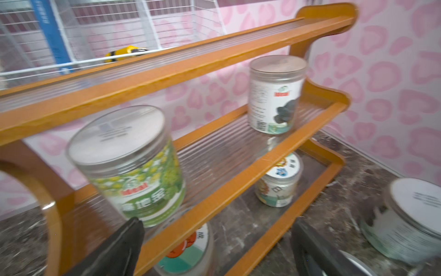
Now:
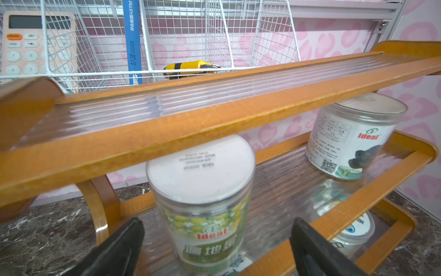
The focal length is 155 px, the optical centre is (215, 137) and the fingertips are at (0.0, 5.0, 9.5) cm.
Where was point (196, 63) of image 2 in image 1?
[126, 48]
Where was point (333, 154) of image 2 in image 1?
[262, 114]
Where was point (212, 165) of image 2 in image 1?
[126, 134]
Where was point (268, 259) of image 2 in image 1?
[201, 205]
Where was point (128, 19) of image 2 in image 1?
[38, 12]
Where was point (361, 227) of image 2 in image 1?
[292, 170]
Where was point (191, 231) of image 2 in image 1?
[114, 189]
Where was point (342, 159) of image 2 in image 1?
[268, 117]
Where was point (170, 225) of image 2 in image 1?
[98, 189]
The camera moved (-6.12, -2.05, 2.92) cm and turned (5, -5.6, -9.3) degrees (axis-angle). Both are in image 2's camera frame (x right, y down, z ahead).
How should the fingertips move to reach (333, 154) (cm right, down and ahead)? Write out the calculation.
Match in image 1: (262, 114)
Lens distortion: small
Without the rotation = (262, 114) rotated by (-5, 5.6, 9.3) degrees = (281, 136)
Disparity in x = 281 - 333 = -52 px
Pixels from centre = 281 - 215 = 66 px
Depth = (focal length × move right - pixels from centre × move ahead) / disparity = (155 × (-6.12) - 66 × 2.92) / (-52) = (-948.6 - 192.72) / (-52) = -1141.32 / (-52) = 21.9 cm
Right of the camera ≈ 16.8 cm
Down from the camera ≈ 2.2 cm
Offset = (right, down, depth) - fingertips = (16.8, 2.2, 21.9) - (0.0, 5.0, 9.5) = (16.8, -2.8, 12.4) cm
Would the fingertips close on that exact spot? no
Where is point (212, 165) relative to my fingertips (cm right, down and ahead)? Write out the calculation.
Match in image 1: (126, 134)
Lens distortion: small
Without the rotation = (126, 134) rotated by (-5, 5.6, 9.3) degrees = (146, 135)
Disparity in x = 146 - 212 = -66 px
Pixels from centre = 146 - 215 = -69 px
Depth = (focal length × move right - pixels from centre × move ahead) / disparity = (155 × (-6.12) - (-69) × 2.92) / (-66) = (-948.6 - (-201.48)) / (-66) = -747.12 / (-66) = 11.3 cm
Right of the camera = (x - centre x) × depth / focal length = (212 - 215) × 11.3 / 155 = -0.2 cm
Down from the camera = (y - centre y) × depth / focal length = (165 - 137) × 11.3 / 155 = 2.0 cm
Offset = (right, down, depth) - fingertips = (-0.2, 2.0, 11.3) - (0.0, 5.0, 9.5) = (-0.2, -3.0, 1.8) cm
Would the fingertips close on that exact spot? no
